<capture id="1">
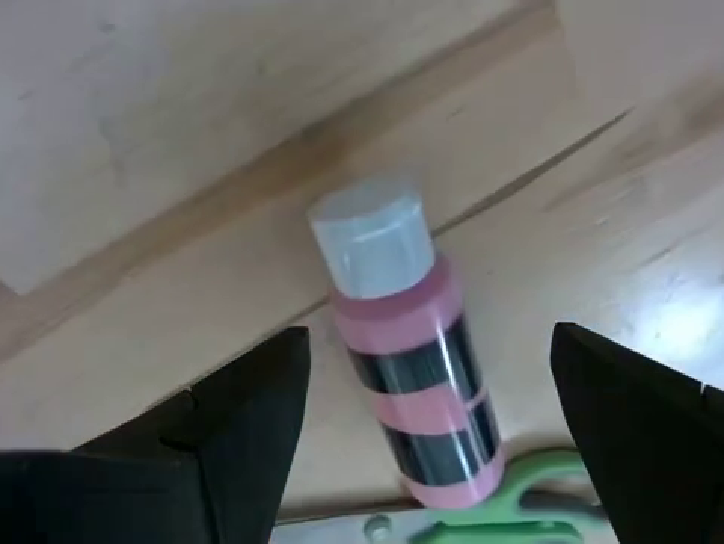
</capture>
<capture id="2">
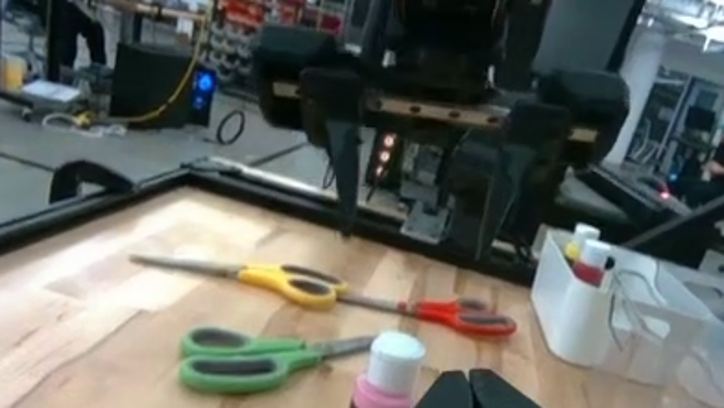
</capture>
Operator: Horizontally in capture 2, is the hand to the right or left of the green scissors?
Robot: right
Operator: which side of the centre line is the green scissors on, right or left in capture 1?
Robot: right
